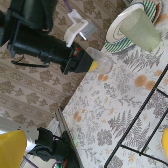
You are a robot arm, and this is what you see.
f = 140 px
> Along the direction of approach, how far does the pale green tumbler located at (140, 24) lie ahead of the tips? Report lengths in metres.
0.321 metres.
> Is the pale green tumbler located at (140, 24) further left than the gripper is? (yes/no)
No.
